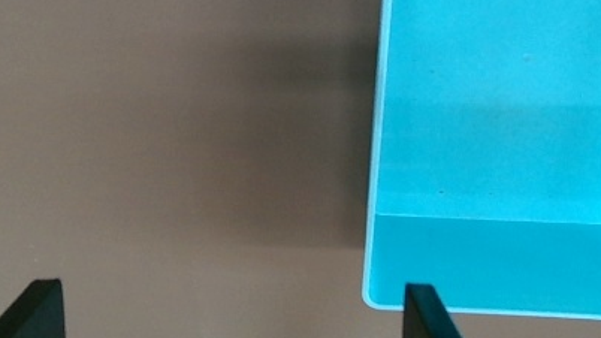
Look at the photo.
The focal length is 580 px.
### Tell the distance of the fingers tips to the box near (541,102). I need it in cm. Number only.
36.6

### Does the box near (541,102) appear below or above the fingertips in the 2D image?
above

